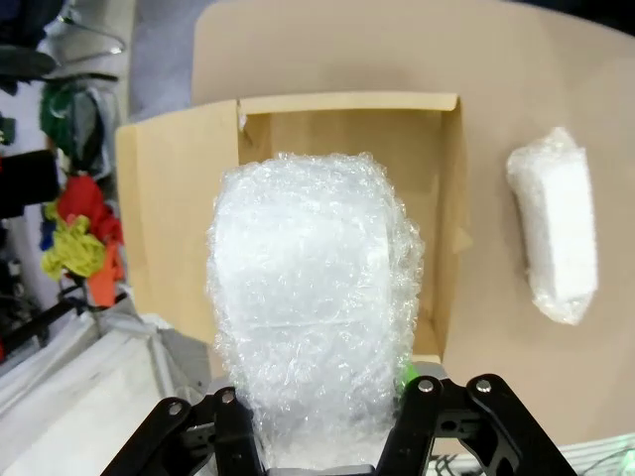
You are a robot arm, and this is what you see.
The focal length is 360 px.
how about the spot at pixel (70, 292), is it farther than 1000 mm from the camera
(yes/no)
Yes.
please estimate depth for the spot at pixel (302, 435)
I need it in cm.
10.4 cm.
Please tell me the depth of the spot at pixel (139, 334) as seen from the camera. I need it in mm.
1587 mm.
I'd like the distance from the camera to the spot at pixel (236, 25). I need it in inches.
13.6 in.
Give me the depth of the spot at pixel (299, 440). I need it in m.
0.105 m.
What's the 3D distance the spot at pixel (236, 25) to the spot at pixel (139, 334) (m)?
1.631 m.
